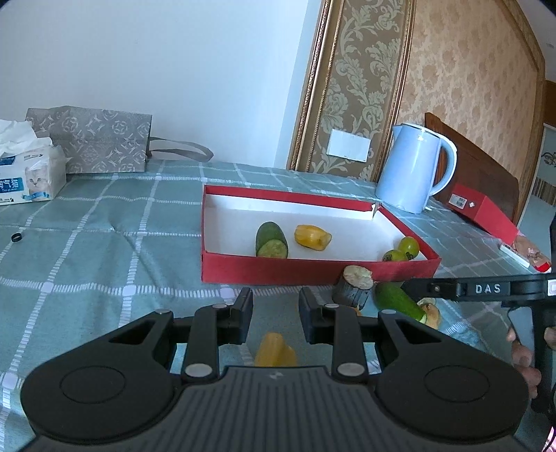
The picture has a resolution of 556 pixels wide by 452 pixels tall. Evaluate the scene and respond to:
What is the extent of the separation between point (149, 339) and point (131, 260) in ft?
0.64

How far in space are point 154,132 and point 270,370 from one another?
79.8 cm

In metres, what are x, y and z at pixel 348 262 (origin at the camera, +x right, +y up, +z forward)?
(0.075, -0.032, 0.258)

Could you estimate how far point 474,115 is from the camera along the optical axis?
106.3cm

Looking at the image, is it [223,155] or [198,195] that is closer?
[198,195]

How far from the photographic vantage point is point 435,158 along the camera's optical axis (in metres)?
0.59

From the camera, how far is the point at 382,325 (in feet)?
0.28

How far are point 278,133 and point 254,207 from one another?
51.2cm

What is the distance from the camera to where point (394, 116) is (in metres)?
0.84

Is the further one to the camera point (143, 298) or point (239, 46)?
point (239, 46)

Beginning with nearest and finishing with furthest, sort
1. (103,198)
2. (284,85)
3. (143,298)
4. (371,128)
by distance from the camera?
(143,298)
(103,198)
(284,85)
(371,128)

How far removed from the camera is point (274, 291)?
0.25 meters

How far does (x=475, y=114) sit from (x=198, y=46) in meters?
1.48

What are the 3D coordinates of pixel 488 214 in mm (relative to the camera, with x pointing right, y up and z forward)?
(714, 59, 655)

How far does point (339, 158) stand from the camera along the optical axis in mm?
852

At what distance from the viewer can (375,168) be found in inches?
36.41

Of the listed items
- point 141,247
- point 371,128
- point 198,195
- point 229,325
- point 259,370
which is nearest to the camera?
point 259,370

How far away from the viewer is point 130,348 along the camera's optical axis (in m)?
0.06

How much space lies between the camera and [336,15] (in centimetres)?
59.2

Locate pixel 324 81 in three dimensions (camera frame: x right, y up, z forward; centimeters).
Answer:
(15.2, 46.3, 69.9)

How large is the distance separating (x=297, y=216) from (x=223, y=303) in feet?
0.77

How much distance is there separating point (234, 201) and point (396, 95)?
2.641ft
